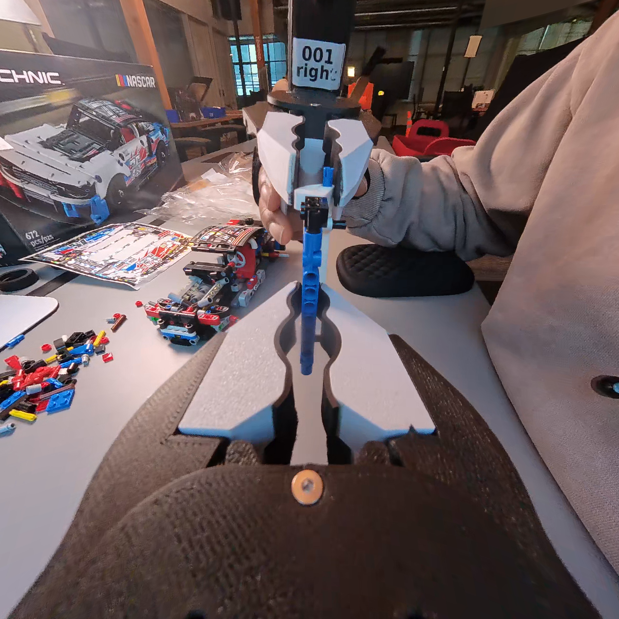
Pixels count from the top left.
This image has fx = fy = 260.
Question: Say the depth of the surface at column 306, row 313. I need it in meters. Use a full sentence.
Answer: The distance between the lens and the surface at column 306, row 313 is 0.125 metres.

Question: Quick one: depth of the surface at column 318, row 398? I need it in meters. Use a full sentence.
Answer: The range from the camera to the surface at column 318, row 398 is 0.226 metres.

Question: What distance separates the surface at column 414, row 498 from the surface at column 318, row 398? I need it in meters. Use a full sentence.
Answer: Measured in 3D, the distance from the surface at column 414, row 498 to the surface at column 318, row 398 is 0.183 metres.

Question: I'd like the distance from the camera to the surface at column 64, row 385. I need it in meters. Use a full sentence.
Answer: In this image, the depth of the surface at column 64, row 385 is roughly 0.236 metres.

